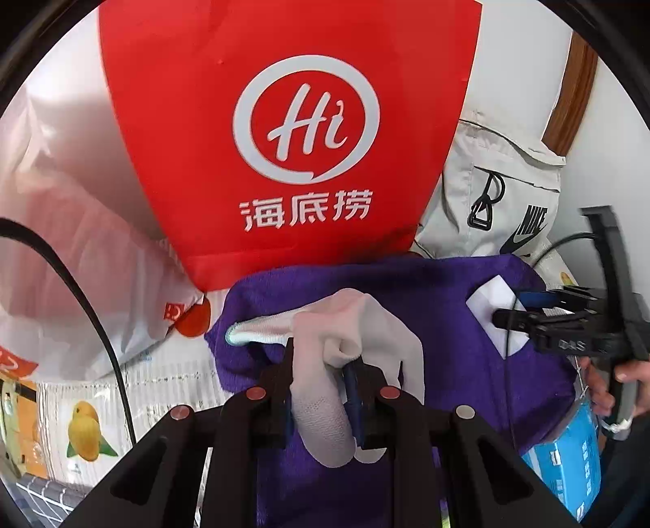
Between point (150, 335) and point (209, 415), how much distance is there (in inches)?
5.98

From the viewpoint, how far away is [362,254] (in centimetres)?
22.8

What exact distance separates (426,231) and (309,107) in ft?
0.661

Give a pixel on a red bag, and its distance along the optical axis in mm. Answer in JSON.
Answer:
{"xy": [284, 134], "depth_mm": 123}

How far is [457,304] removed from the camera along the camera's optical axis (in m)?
0.240

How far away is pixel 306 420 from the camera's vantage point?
0.081m

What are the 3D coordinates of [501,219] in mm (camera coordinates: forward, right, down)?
(220, 203, -70)

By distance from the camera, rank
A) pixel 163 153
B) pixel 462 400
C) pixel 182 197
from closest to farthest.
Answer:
pixel 163 153
pixel 182 197
pixel 462 400

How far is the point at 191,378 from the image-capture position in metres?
0.183

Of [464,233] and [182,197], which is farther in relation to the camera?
[464,233]

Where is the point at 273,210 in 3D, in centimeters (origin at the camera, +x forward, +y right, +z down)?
(16.8, -3.3, -5.0)

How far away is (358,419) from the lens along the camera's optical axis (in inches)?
2.72

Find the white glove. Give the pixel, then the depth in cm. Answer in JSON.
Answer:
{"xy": [317, 386], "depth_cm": 8.5}

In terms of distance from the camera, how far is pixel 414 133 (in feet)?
0.450

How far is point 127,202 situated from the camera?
226 mm

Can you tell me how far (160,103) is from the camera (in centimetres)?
8.5

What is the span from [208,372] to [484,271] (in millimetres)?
300

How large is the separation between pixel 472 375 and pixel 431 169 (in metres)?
0.189
